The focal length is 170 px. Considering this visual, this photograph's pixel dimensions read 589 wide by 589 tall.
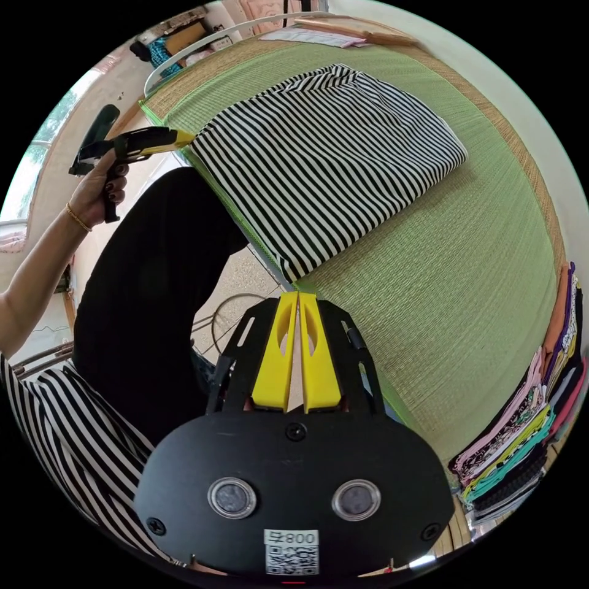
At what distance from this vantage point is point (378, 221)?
0.750 ft

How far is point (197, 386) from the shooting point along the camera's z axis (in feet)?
0.949

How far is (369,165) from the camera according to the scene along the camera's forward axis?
21.0 cm

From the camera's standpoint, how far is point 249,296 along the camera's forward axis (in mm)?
979

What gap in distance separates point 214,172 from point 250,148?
0.072 metres

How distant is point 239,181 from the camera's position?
222mm

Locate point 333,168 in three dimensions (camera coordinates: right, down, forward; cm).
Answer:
(5.3, -19.9, 21.4)

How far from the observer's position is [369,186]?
0.716 feet

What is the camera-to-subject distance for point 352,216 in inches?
8.93

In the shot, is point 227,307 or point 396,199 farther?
point 227,307

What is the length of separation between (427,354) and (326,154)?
1.235 feet

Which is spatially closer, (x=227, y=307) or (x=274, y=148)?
(x=274, y=148)

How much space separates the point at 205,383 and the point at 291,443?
1.202ft

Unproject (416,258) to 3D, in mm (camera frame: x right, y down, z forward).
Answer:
(193, -66, 238)

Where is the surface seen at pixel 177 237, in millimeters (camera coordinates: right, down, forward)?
(-209, -106, 243)

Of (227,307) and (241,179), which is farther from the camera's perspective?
(227,307)

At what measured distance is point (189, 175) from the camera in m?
0.242

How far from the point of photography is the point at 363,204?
0.223 m

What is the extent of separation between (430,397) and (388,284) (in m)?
0.251

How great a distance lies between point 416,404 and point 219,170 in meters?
0.551

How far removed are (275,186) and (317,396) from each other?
0.879ft
